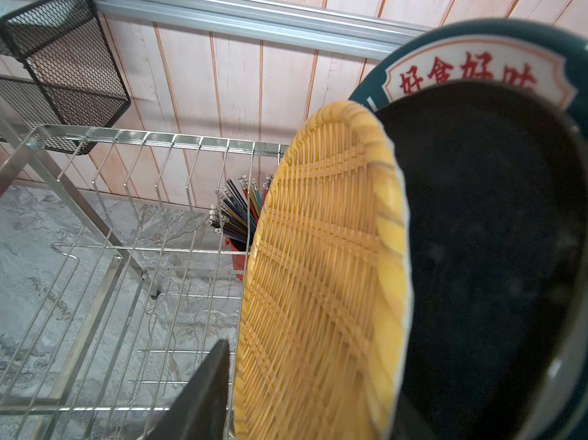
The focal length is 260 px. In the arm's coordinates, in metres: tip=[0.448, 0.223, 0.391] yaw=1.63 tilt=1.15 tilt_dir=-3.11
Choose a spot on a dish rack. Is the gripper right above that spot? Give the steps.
Dish rack: at (106, 391)
Where the gripper would land: (279, 376)
Gap right in the picture ≈ -0.241 m
Gap up in the picture ≈ 0.023 m (measured in the arm's xy plane; from this camera angle, the point appears below the landing spot)
Picture right, in the arm's axes = (cos(yaw), sin(yaw)) = (cos(1.63), sin(1.63)) = (-0.059, 0.998)
Picture up, in the arm's axes = (-sin(yaw), cos(yaw)) = (-0.998, -0.059)
Move = gap right × picture right + gap up × picture up = -0.241 × (-0.059, 0.998) + 0.023 × (-0.998, -0.059) = (-0.009, -0.242) m
Target = tip + move = (0.448, 0.223) + (-0.009, -0.242) = (0.439, -0.019) m
Length of the move = √((-0.009)² + (-0.242)²) = 0.242 m
Lined up (within 0.02 m)? 0.242 ≥ 0.02, so no
